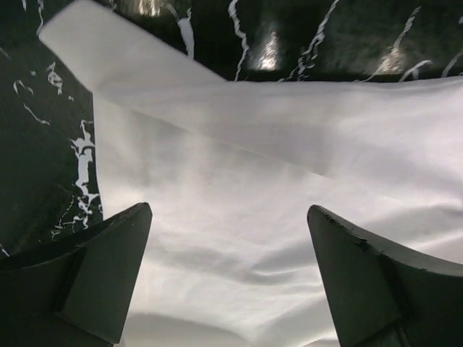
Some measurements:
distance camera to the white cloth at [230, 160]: 6.3 inches
